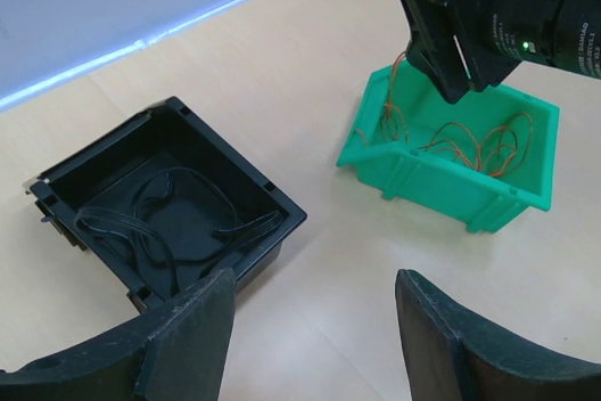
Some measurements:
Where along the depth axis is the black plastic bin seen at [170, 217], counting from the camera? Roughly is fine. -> around 375 mm
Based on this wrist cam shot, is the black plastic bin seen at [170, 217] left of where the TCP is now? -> yes
